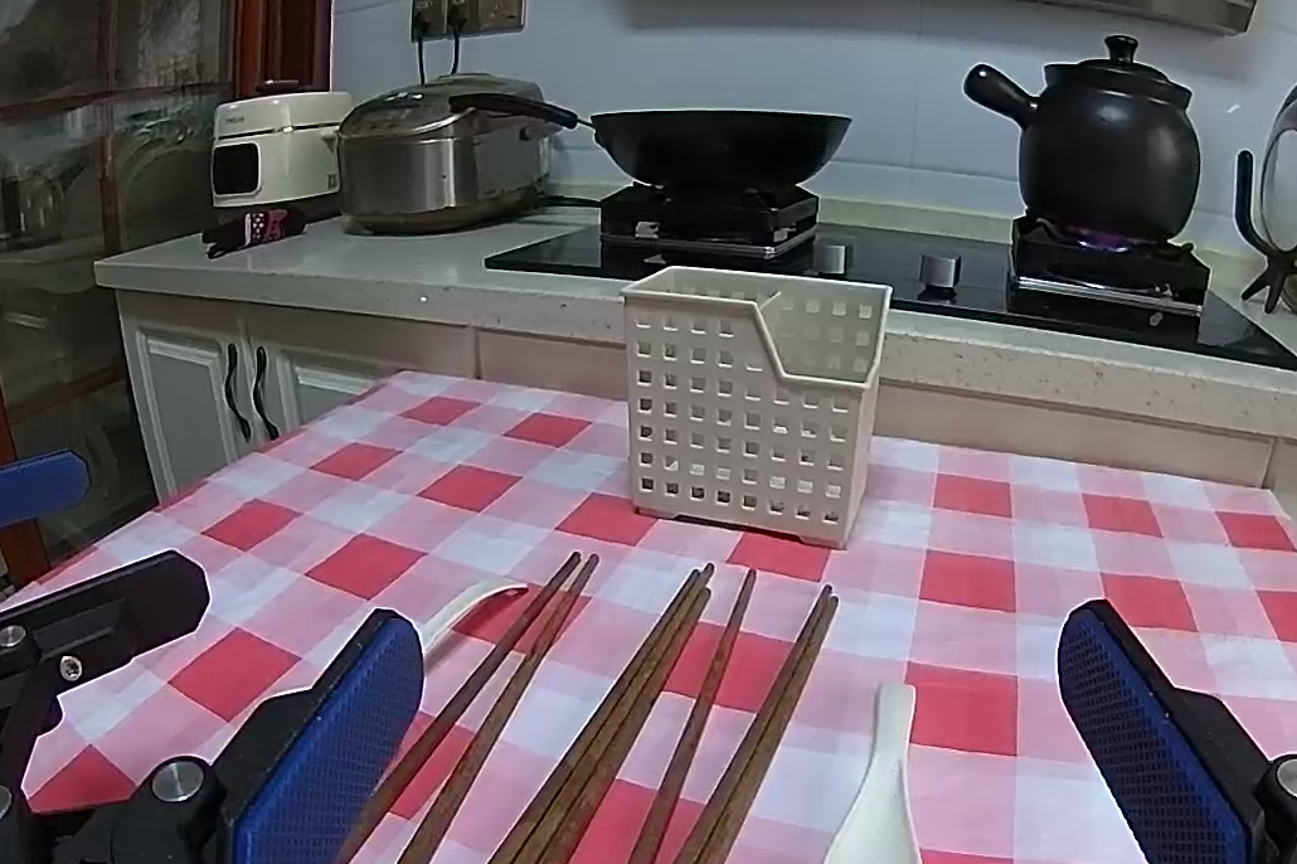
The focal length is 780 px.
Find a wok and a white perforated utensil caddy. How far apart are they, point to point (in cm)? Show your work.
Wok: pixel (684, 151), depth ≈ 80.8 cm
White perforated utensil caddy: pixel (747, 373), depth ≈ 44.2 cm
Gap across the image ≈ 26.2 cm
Depth gap = 80.8 - 44.2 = 36.6 cm
Total distance = √(gap across the image² + depth gap²) = √(26.2² + 36.6²) = 45.0 cm
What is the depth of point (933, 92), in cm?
106.1
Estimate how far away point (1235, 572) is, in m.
0.431
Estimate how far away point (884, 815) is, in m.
0.261
